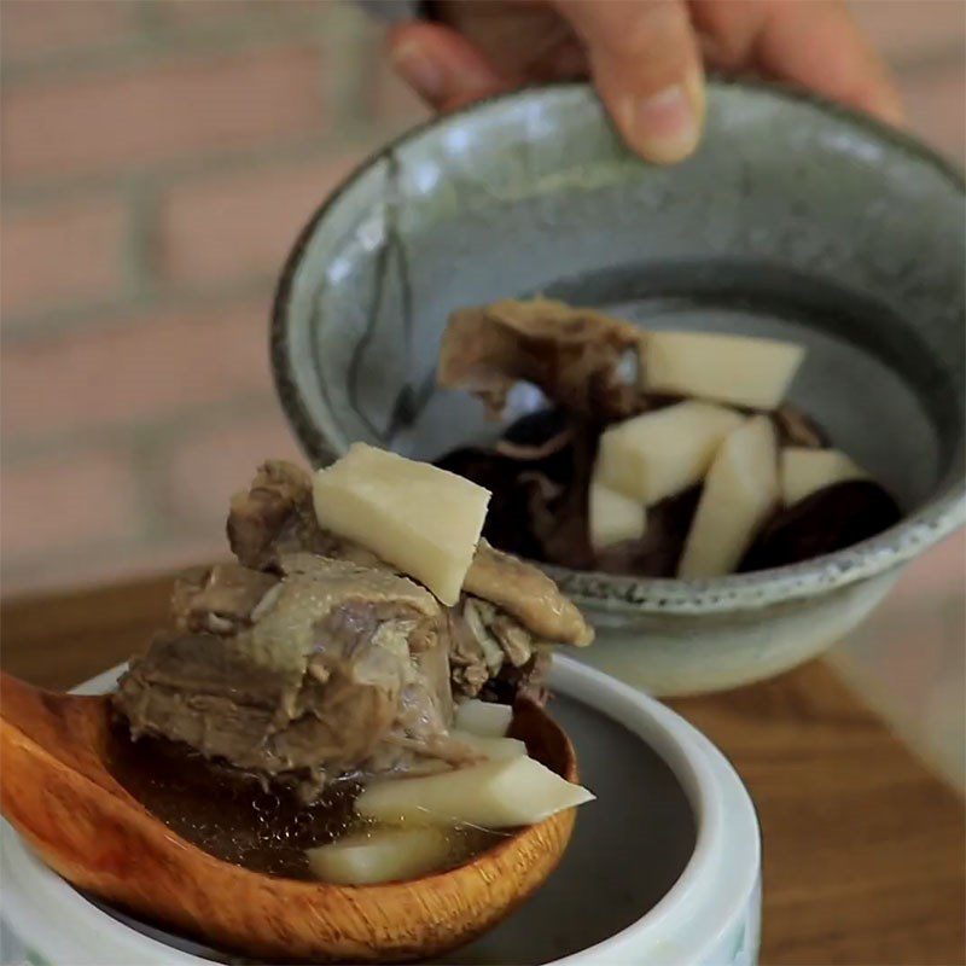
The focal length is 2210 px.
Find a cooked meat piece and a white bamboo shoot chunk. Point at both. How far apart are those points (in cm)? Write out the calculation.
Cooked meat piece: pixel (306, 679), depth ≈ 39.7 cm
White bamboo shoot chunk: pixel (473, 796), depth ≈ 40.9 cm
Offset in the image plane ≈ 3.8 cm
Depth offset = 40.9 − 39.7 = 1.2 cm
Total distance = √(offset in the image plane² + depth offset²) = √(3.8² + 1.2²) = 4.0 cm
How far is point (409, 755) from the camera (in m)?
0.411
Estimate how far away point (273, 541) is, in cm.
42.6
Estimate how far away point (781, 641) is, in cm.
53.8
